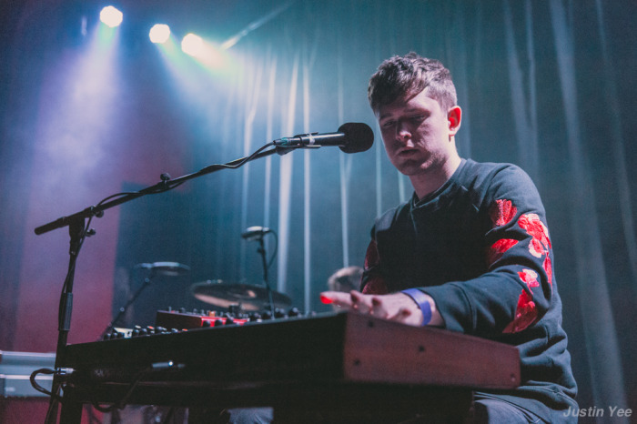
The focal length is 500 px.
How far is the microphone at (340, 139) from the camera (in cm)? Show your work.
Edge pixels: (273, 141), (374, 141)
Physical span across the view ≈ 35.0 cm
Apparent span = 374 - 273 = 101 px
Depth = focal length · physical span / apparent span = 500 · 35.0 / 101 = 173.3 cm
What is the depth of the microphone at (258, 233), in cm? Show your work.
Edge pixels: (241, 234), (272, 232)
Physical span across the view ≈ 27.1 cm
Apparent span = √((272 - 241)² + (234 - 232)²) = 31 px
Depth = focal length · physical span / apparent span = 500 · 27.1 / 31 = 437.1 cm
